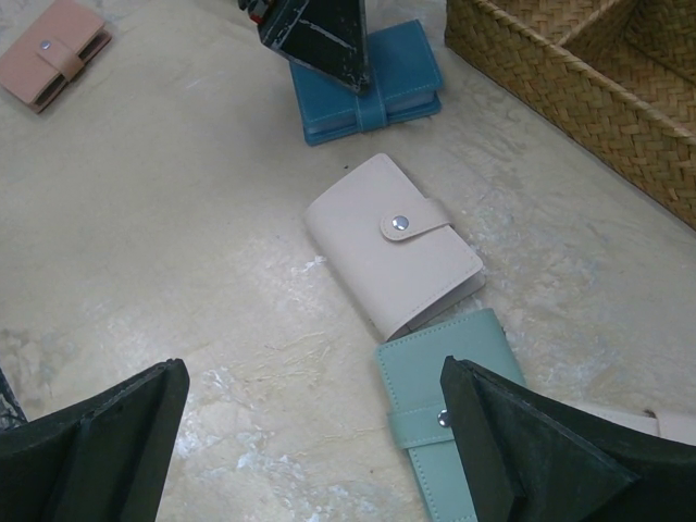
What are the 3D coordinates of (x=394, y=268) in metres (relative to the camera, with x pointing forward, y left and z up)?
(0.294, -0.028, -0.004)

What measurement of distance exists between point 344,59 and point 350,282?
145mm

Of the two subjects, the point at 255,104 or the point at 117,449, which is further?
the point at 255,104

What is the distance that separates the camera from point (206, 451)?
0.30 meters

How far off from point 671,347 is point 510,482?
0.780 ft

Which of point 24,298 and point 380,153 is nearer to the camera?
point 380,153

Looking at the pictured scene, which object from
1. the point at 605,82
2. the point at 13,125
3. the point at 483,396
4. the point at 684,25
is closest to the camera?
the point at 483,396

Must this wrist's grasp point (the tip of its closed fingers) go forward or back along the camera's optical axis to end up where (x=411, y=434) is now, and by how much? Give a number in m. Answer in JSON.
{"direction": "forward", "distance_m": 0.120}

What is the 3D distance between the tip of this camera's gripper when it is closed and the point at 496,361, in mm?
161

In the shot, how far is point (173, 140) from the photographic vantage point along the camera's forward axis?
0.39m

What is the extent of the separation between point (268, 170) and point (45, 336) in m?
0.21

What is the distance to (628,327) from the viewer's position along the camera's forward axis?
0.941 ft

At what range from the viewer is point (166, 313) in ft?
1.10

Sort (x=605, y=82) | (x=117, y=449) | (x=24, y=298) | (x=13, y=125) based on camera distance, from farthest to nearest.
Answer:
(x=13, y=125) → (x=24, y=298) → (x=605, y=82) → (x=117, y=449)

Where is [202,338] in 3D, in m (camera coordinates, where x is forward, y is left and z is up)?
(0.326, 0.102, -0.055)

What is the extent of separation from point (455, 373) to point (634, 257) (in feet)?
0.73

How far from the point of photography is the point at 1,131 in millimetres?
426

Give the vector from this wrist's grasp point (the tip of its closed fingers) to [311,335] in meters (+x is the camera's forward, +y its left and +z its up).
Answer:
(0.169, 0.014, -0.012)

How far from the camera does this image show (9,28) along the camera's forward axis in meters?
0.47

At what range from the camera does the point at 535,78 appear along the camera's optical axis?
315mm

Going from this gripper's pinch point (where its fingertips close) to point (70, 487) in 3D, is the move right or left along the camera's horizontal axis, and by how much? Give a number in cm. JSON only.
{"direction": "left", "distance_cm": 3.6}

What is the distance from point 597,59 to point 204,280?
32.0cm

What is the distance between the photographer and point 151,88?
412 mm

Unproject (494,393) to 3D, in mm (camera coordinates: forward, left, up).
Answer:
(108, -33, -30)

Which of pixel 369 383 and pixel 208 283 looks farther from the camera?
pixel 208 283

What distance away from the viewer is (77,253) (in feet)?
1.20

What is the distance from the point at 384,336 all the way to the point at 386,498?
0.308 ft
